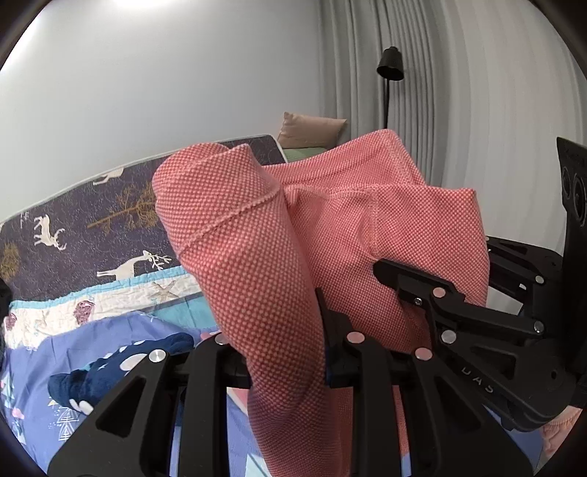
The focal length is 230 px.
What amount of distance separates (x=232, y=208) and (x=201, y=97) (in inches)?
47.99

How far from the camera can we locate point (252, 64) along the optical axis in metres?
1.010

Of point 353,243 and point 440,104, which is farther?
point 440,104

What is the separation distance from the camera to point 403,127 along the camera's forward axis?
0.929 meters

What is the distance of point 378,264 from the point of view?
0.405 ft

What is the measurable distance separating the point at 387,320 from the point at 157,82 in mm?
1300

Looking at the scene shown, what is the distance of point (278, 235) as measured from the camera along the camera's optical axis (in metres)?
0.084

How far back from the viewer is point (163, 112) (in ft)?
2.856

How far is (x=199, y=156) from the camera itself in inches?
3.12

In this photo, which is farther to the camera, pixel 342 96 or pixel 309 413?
pixel 342 96

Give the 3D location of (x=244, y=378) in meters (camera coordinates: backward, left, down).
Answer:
(-0.068, 0.017, 0.049)

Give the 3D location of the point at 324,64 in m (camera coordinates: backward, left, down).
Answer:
(-1.189, -0.222, -1.178)

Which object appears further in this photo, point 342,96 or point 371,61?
point 342,96

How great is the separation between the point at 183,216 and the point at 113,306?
0.700 meters

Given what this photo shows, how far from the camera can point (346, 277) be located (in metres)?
0.132

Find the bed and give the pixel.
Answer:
[36, 352]

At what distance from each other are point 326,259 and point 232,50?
4.493ft

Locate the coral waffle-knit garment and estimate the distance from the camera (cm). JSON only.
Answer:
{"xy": [366, 235], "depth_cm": 13.4}

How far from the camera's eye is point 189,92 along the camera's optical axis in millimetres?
901
